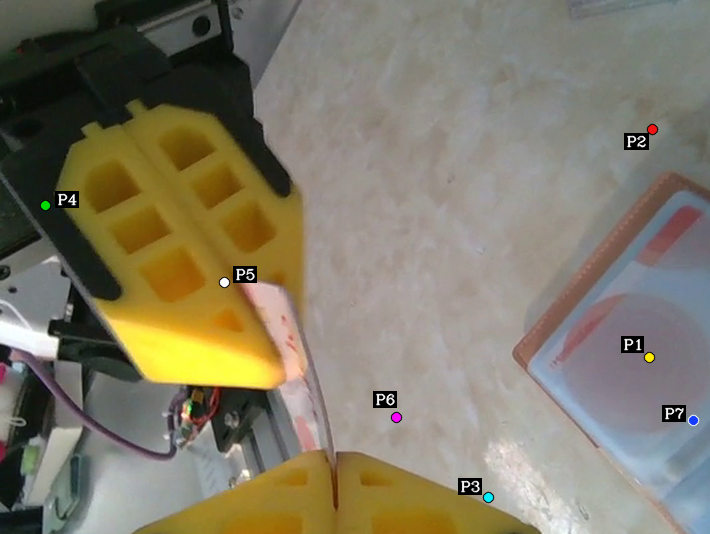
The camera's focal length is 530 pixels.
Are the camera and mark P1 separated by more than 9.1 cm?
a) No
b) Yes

b)

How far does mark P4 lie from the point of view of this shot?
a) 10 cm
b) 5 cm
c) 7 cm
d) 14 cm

a)

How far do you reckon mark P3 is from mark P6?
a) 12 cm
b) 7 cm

b)

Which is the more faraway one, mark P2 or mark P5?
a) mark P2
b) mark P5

a)

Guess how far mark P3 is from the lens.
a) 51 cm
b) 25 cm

b)

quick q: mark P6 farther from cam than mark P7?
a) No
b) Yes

b)

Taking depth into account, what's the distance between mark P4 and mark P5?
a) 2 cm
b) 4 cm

b)

